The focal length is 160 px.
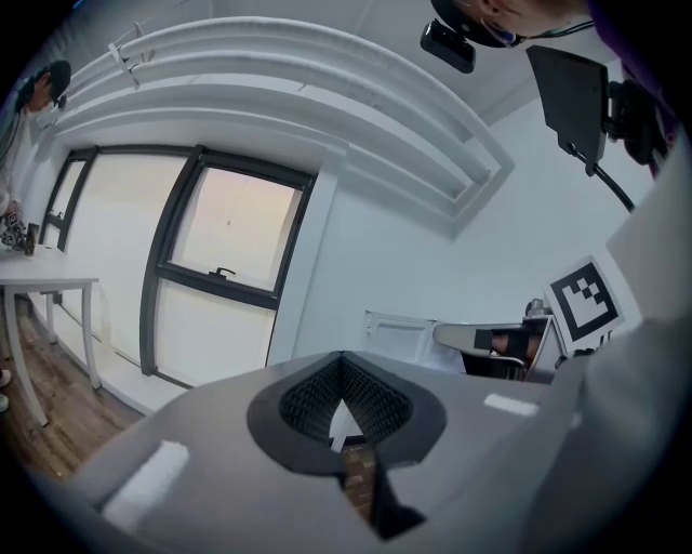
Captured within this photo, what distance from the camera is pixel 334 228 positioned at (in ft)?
2.70

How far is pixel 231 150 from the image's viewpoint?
2.697 ft

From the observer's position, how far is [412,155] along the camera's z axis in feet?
2.94

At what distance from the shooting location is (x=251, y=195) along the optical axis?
0.94 m

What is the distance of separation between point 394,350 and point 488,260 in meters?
0.79

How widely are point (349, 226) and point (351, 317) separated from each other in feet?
1.57

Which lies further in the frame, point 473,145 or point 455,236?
point 455,236

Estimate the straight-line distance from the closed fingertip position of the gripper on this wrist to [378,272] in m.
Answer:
0.80

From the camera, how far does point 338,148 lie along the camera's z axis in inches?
31.53

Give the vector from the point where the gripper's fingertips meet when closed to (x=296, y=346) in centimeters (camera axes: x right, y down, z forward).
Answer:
(-24.3, 30.3, 64.1)

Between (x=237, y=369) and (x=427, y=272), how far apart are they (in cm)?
139.5

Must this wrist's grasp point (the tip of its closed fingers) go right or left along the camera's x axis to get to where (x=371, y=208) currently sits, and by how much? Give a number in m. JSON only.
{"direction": "right", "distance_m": 0.145}

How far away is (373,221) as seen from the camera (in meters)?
0.89

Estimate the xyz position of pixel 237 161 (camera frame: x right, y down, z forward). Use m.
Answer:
(-0.724, -0.763, 0.862)

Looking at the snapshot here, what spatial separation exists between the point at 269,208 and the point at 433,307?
4.131 feet

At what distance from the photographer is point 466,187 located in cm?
99.7

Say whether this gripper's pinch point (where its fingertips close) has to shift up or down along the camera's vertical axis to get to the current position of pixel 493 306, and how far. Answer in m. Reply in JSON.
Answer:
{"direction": "down", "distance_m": 0.124}

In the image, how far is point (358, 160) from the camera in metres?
0.88

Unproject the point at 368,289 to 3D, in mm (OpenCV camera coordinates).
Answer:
(126, 80, 865)

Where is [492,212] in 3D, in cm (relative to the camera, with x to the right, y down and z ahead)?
(93.1, -39.0, 78.8)

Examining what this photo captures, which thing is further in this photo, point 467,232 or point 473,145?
point 467,232

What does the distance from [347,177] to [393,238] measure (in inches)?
17.14

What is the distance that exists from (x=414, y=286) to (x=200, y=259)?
137.1cm

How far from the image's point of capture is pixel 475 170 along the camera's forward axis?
0.81 meters
